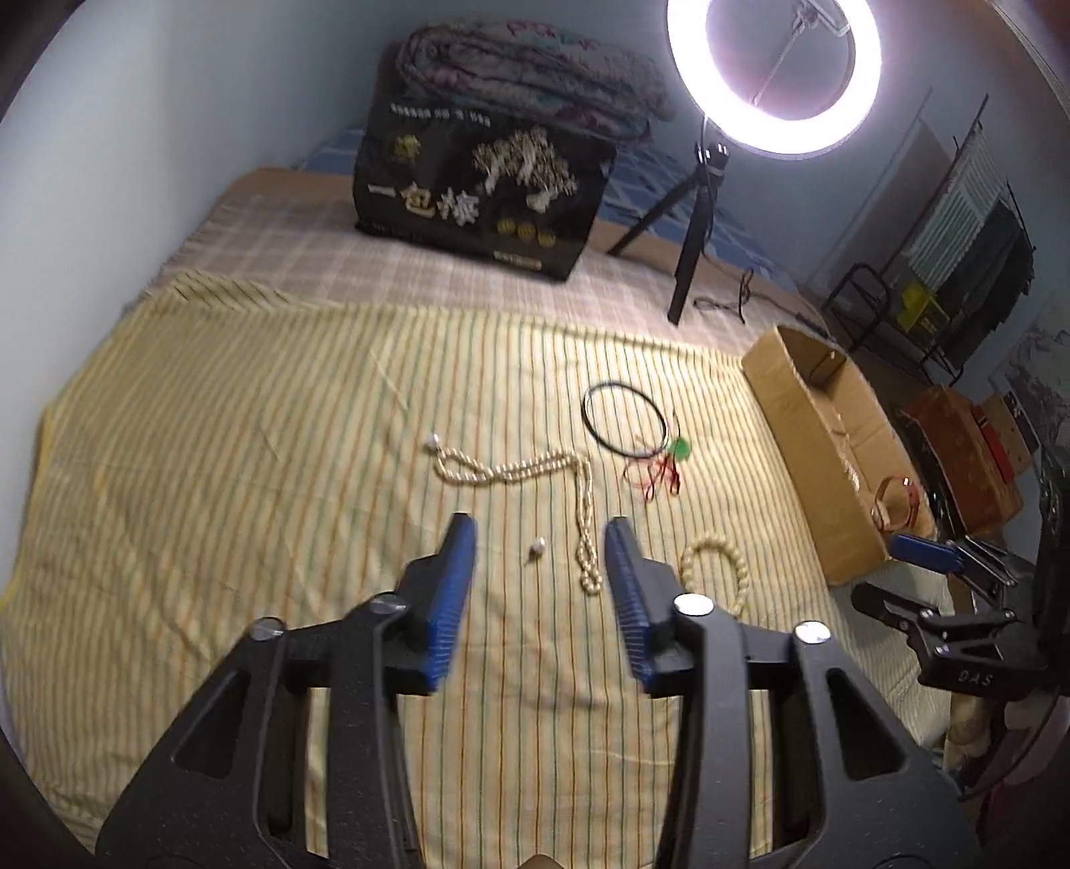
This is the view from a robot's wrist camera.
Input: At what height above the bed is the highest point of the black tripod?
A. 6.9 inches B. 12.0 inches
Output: A. 6.9 inches
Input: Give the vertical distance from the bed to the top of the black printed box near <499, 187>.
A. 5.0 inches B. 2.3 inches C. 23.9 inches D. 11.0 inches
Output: A. 5.0 inches
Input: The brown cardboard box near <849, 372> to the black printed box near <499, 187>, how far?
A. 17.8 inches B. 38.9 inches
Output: A. 17.8 inches
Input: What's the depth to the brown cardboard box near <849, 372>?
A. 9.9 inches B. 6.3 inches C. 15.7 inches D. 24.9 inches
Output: C. 15.7 inches
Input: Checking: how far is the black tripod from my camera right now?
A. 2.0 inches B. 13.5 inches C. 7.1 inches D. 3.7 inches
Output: B. 13.5 inches
